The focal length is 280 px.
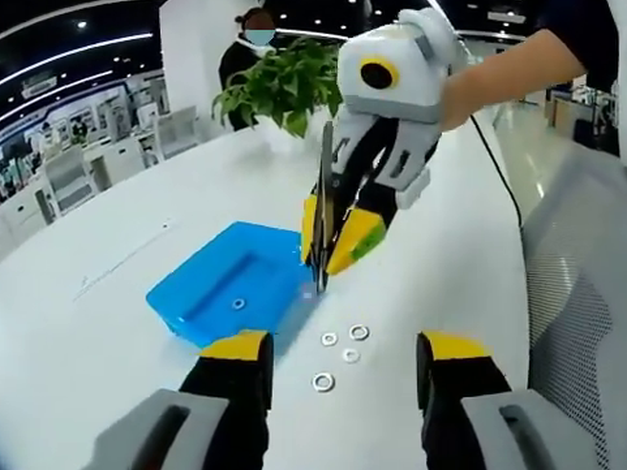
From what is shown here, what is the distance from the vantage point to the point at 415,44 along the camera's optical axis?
0.447 feet

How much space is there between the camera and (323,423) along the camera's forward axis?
0.18 meters

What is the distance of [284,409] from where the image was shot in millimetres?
192

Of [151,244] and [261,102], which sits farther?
[261,102]

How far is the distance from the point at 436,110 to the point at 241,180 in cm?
55.8

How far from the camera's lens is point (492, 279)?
27.2 cm

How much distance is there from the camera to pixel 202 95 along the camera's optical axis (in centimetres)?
269.5

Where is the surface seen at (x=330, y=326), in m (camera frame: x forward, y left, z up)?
(0.264, -0.015, -0.091)

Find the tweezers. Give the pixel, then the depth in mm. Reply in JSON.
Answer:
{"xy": [326, 203], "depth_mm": 186}

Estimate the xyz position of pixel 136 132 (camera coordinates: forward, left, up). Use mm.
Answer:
(2490, 2048, 1090)

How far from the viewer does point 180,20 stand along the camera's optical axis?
233.0 centimetres

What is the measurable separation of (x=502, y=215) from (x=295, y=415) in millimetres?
417

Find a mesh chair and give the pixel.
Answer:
[612,289]

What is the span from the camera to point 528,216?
331mm

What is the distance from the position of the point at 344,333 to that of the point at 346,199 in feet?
0.44

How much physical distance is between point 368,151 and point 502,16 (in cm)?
609.5

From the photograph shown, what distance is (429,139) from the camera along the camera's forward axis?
174 mm

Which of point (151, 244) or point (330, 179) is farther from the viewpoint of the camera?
point (151, 244)

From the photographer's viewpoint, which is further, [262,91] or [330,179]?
[262,91]

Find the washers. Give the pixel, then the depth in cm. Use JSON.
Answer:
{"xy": [322, 383], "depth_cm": 21.1}
